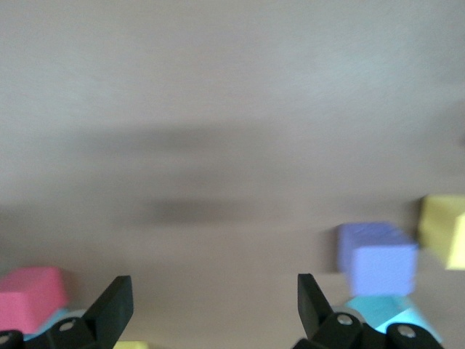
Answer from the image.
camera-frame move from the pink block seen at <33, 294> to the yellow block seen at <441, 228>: 47.4 centimeters to the right, 9.1 centimeters up and 4.9 centimeters back
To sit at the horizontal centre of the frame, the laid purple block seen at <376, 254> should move left.
